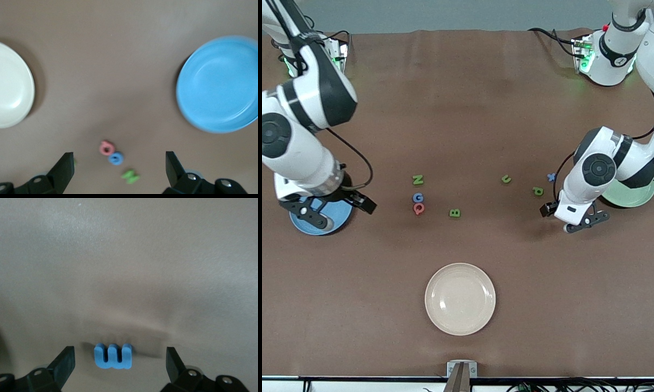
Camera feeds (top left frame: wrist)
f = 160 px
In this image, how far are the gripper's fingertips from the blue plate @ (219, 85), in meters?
0.291 m
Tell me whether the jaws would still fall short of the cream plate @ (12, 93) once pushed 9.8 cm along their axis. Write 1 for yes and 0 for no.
1
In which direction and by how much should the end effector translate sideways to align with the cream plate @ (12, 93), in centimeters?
left: 27.0 cm
